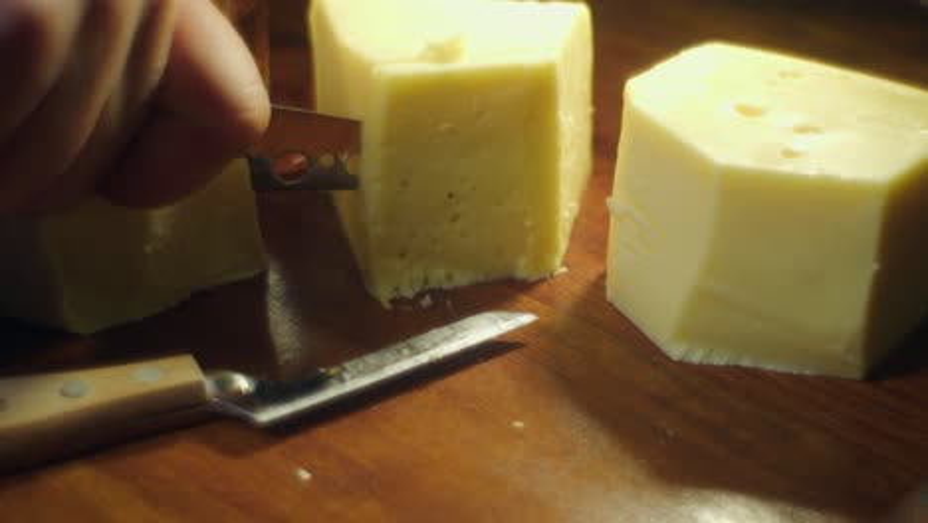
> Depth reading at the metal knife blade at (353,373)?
About 399 mm from the camera.
